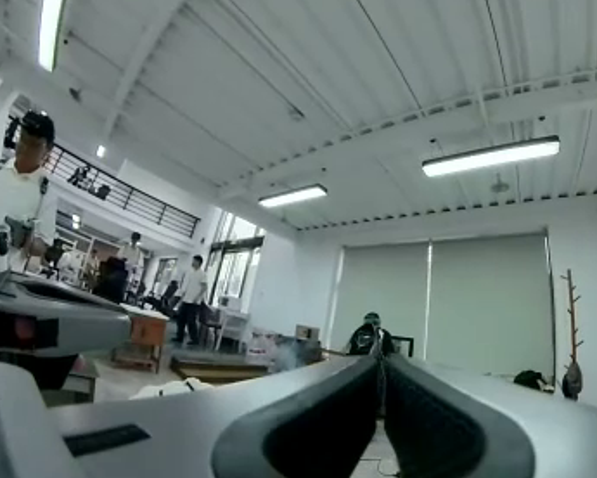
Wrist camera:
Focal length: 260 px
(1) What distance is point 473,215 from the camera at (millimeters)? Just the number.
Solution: 2957
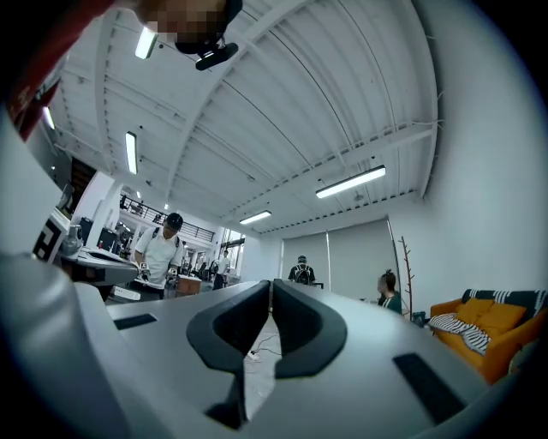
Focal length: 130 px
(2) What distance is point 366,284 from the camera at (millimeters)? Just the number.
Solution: 2528
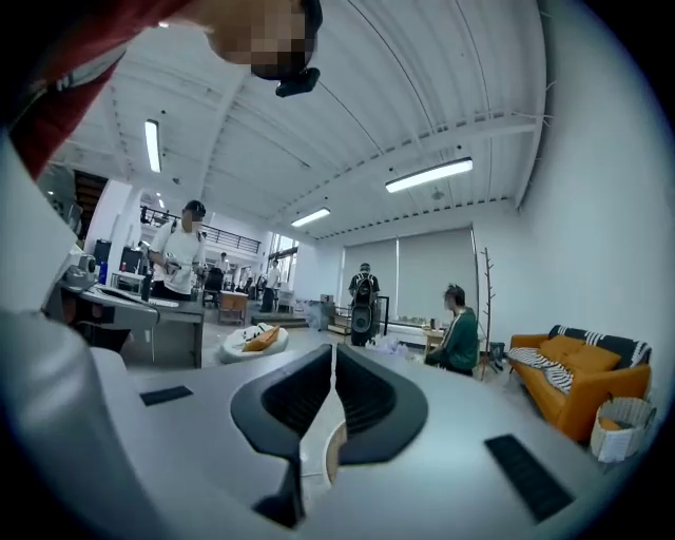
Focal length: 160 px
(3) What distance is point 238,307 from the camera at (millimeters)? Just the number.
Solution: 3155
